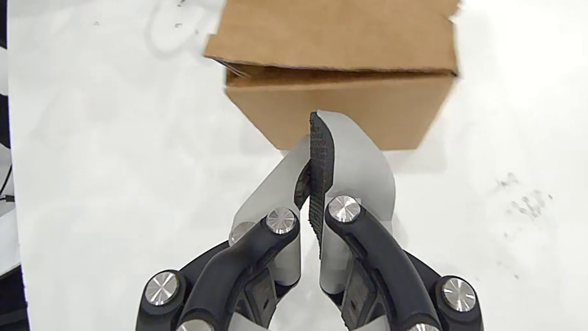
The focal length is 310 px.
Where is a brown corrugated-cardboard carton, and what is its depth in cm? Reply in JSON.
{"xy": [339, 8], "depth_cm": 11.4}
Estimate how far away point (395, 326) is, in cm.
6.2
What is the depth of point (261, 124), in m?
0.151
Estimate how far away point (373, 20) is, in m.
0.109
